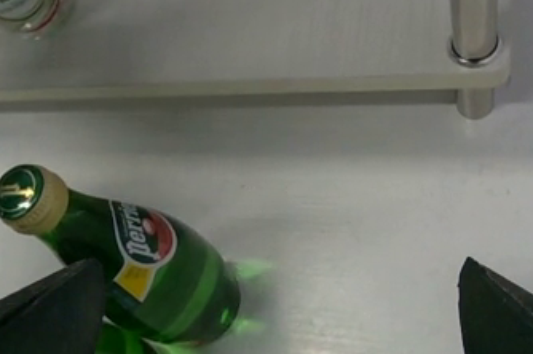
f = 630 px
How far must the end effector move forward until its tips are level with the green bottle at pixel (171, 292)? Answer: Approximately 91 mm.
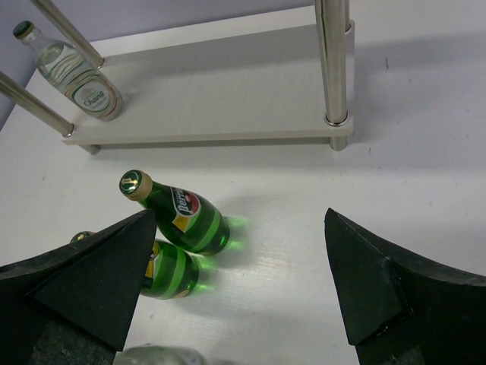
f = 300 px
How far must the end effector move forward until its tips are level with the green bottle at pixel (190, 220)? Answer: Approximately 96 mm.
